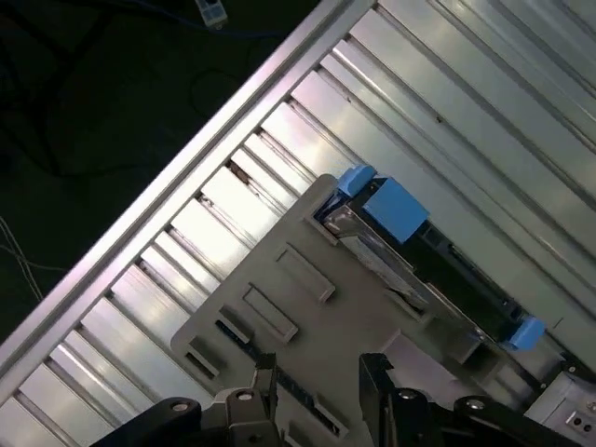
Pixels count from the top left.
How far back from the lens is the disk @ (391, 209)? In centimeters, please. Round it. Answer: around 17 cm
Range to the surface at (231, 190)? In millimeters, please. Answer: around 332 mm
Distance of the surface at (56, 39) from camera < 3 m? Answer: yep
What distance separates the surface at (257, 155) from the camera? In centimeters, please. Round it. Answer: around 33 cm
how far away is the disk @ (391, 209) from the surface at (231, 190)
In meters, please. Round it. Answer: around 0.19 m
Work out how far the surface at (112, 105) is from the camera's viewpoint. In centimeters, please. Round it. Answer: around 115 cm
